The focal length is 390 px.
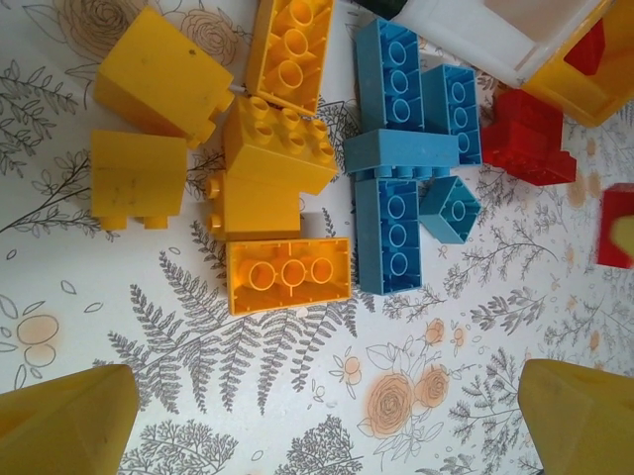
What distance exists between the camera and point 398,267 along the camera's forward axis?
222 mm

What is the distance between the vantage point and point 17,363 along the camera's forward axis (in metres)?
0.142

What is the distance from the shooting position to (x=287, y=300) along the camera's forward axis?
18.0 cm

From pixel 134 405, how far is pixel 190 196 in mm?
103

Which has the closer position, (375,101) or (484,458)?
(375,101)

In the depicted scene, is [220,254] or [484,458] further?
[484,458]

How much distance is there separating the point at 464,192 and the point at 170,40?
0.191 m

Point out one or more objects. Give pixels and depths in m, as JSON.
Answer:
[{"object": "orange-yellow brick", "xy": [287, 275], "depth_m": 0.185}]

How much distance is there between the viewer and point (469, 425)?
0.945 feet

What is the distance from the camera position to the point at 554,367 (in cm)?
8.3

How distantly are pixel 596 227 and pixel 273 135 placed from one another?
39.2cm

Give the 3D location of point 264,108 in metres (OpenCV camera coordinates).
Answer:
(-0.025, -0.058, 0.171)

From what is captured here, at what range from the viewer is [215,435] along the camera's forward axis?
0.183 m

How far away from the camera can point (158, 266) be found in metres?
0.169

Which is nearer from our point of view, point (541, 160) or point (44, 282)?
point (44, 282)

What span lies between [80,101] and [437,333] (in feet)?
0.801

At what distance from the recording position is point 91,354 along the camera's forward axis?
0.155m

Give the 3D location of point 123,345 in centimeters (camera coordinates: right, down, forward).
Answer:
(-8.3, 4.6, 16.2)
